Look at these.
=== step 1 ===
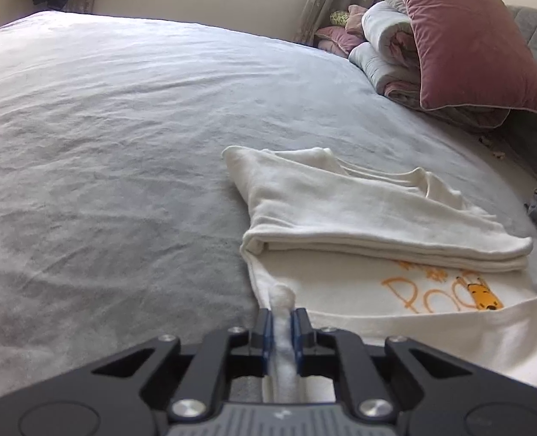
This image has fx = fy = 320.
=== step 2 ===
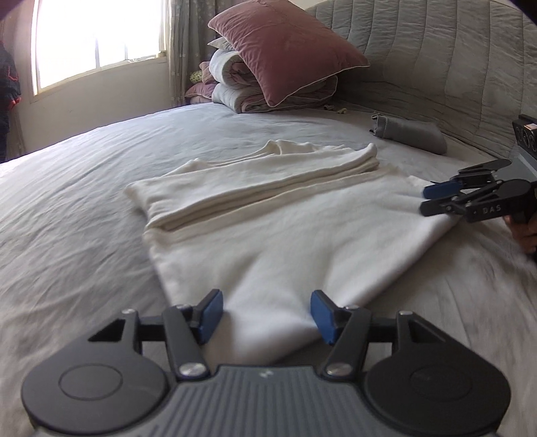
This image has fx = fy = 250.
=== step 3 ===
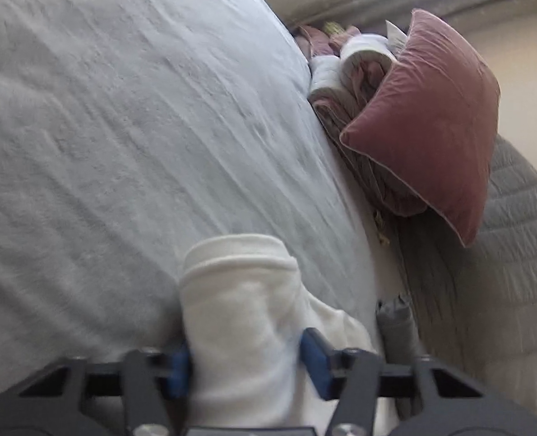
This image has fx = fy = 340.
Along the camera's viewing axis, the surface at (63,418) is 53 millimetres out.
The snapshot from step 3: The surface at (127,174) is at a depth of 162 millimetres.
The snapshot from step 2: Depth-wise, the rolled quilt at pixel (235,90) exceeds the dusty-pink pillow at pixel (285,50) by 237 millimetres.
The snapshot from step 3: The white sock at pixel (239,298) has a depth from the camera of 137 millimetres.
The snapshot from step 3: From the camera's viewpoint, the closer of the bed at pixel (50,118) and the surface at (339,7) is the bed at pixel (50,118).
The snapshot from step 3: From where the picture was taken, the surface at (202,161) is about 237 millimetres away.
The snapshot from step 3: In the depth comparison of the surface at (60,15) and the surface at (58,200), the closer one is the surface at (58,200).
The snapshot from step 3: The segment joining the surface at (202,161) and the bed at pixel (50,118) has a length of 121 millimetres.
